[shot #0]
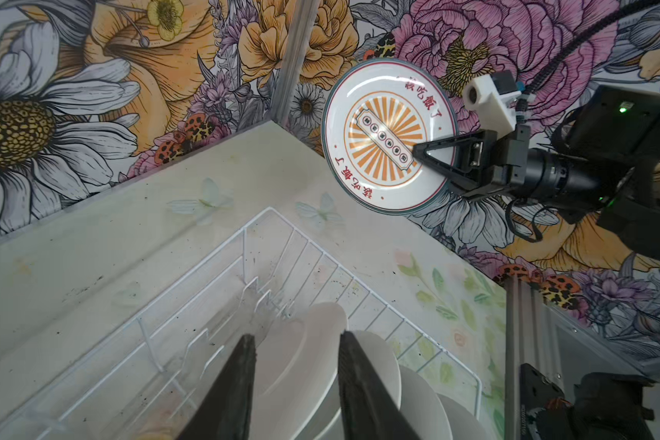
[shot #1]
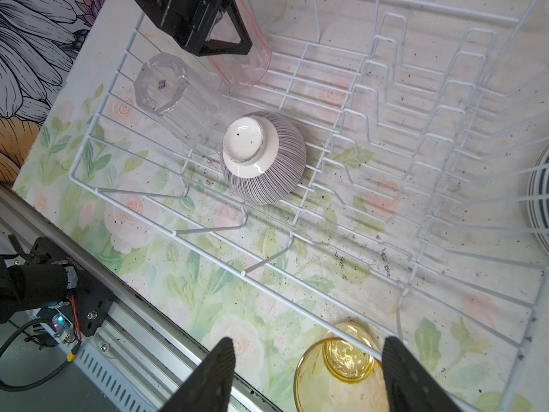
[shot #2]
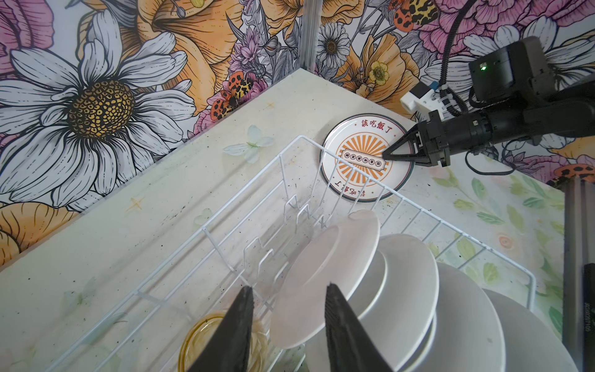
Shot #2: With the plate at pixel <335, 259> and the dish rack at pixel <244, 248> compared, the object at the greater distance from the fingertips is the dish rack.
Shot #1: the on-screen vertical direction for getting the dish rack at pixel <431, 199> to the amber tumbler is down
